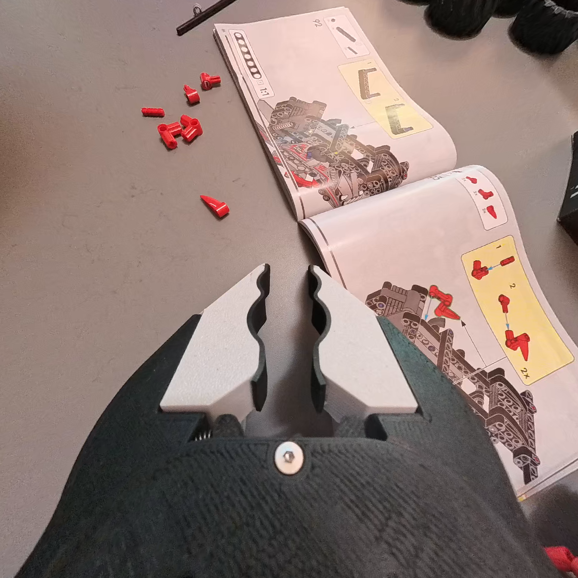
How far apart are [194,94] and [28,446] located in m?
0.242

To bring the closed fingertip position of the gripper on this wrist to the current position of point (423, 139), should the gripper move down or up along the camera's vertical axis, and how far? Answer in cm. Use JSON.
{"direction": "up", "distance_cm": 9.5}

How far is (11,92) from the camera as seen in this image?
0.184 m

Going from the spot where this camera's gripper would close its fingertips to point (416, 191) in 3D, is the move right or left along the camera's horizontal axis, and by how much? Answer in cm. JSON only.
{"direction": "right", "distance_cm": 8.3}

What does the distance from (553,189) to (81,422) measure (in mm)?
345

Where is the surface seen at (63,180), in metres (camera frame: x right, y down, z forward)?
(-0.154, -0.074, 0.166)

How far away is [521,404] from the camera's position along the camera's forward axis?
14.0 cm

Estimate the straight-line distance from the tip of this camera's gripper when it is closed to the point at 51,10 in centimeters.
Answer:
31.1

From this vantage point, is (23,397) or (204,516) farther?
(23,397)

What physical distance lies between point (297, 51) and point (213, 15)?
0.286 ft

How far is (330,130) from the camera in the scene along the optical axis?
18.1 centimetres

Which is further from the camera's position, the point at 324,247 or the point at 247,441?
the point at 324,247

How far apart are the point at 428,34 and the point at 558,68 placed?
0.120 meters

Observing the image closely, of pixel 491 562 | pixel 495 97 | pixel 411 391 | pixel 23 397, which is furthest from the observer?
pixel 495 97

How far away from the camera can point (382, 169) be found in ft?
0.556

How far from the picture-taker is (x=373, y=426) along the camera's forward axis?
0.063 m

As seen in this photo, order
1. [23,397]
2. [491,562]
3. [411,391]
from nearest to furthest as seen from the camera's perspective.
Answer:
[491,562]
[411,391]
[23,397]

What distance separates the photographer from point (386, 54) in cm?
21.5

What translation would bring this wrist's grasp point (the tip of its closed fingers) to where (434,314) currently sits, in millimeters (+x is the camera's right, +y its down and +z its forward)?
(89, 30, -4)

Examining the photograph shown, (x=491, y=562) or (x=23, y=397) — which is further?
(x=23, y=397)

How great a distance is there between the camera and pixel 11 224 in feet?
0.510

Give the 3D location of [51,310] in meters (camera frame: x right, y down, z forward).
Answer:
(-0.139, 0.013, 0.142)

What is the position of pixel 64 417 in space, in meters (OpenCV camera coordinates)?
(-0.118, 0.068, 0.128)

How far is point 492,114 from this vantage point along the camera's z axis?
201mm

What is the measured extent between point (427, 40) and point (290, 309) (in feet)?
0.920

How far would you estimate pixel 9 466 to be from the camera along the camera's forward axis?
0.121m

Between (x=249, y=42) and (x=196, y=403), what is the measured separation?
0.912 feet
